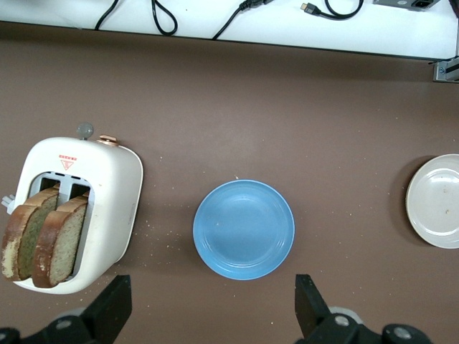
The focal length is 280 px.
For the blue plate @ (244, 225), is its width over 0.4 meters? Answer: No.
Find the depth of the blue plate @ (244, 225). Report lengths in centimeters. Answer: 56.1 centimeters.
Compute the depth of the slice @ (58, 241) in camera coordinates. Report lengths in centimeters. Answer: 33.0 centimeters.
